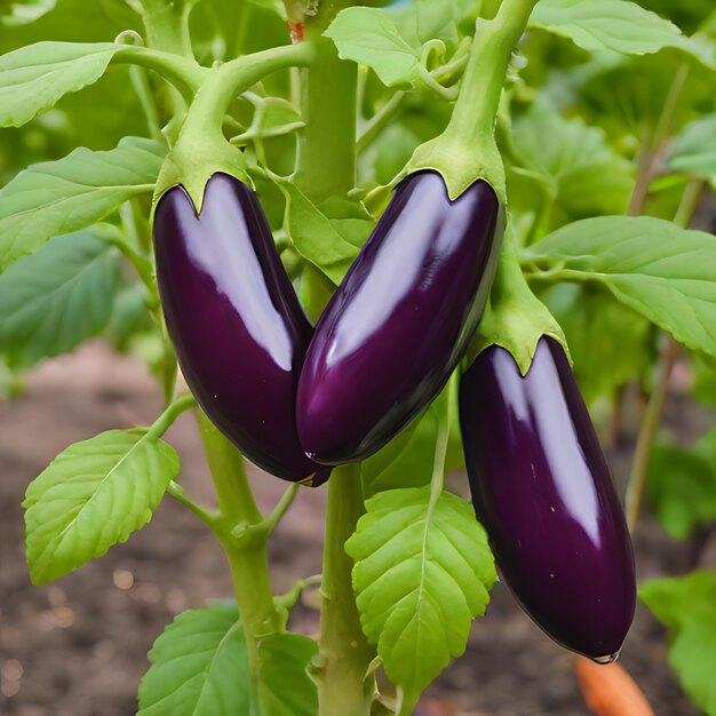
[request] What's the distance from my viewpoint to the green leaf @ (x=419, y=581)? No need to be exact.
[reply] Around 0.66m.
[request] Does the thick green stalk @ (x=328, y=125) or the eggplant @ (x=549, y=499) sit farther from the camera?
[reply] The thick green stalk.
[request] Judging from the image, how far is the thick green stalk @ (x=328, y=125) from the green leaf @ (x=419, y=581)? No need to be exact.
[reply] Around 0.23m.
[request] Of the two, pixel (x=415, y=525) and pixel (x=325, y=381), which one is farther back?
[reply] Pixel (x=415, y=525).
[request] How far away from the viewer does the green calyx @ (x=514, y=315) sit? No need to be exact.
[reply] Around 0.65m.
[request] What depth does the camera see pixel (x=533, y=561) at? No need to be exact.
[reply] Around 0.63m.
[request] Estimate the distance that separates the green calyx @ (x=514, y=315) and the eggplant @ (x=549, y=499). No need to be exact.
[reply] Around 0.09m.
[request] the depth at pixel (x=545, y=140)? No need to be exact.
[reply] Around 1.05m.
